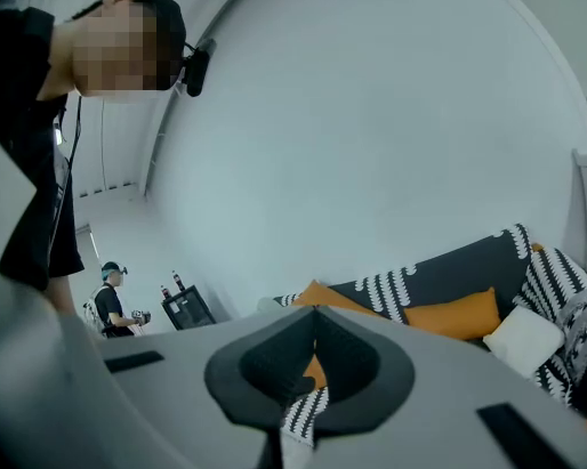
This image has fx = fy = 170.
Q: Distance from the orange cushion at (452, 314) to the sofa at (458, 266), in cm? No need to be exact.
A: 20
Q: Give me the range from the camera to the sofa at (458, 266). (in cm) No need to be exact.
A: 51
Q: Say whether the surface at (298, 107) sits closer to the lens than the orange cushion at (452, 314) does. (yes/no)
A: No.
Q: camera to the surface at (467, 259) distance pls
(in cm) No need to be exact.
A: 49
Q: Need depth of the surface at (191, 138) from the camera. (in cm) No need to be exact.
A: 140
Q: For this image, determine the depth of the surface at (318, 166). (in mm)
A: 797
